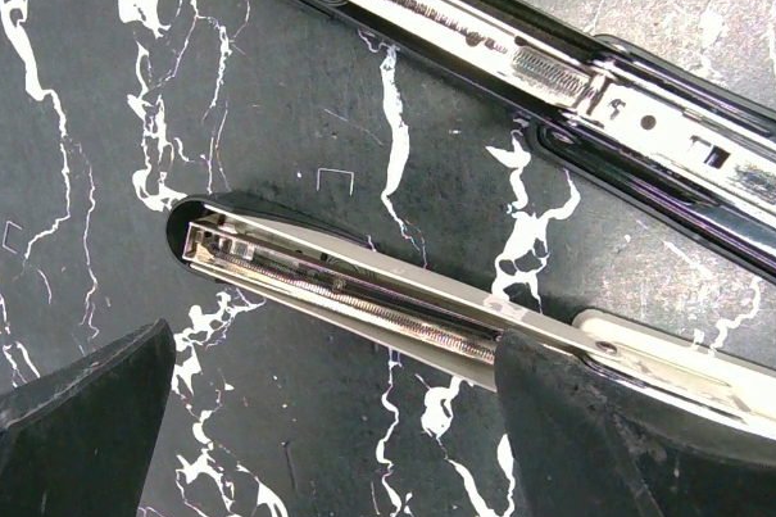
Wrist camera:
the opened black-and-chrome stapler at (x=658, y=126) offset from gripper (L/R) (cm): right by 8
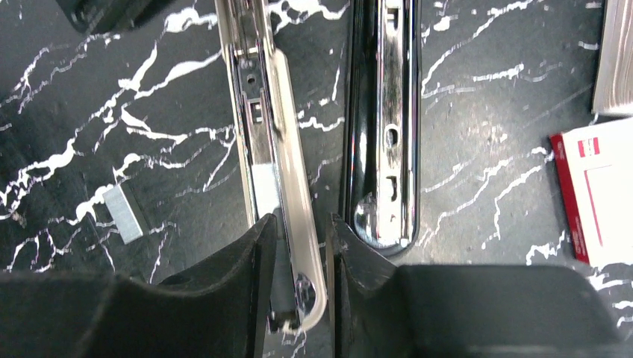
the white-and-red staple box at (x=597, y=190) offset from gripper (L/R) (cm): right by 15
